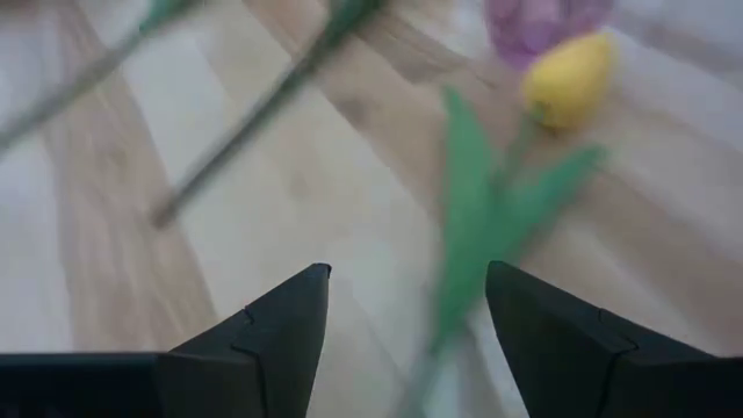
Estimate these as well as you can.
What's the distance to the small purple vase at (529, 23) from the camera position, in m?
0.196m

If I wanted my jaws lined up with the small purple vase at (529, 23), how far would I slide sideways, in m?
right: 0.071m

camera view, up or down, to get the fingers pointed at the small purple vase at (529, 23)
up

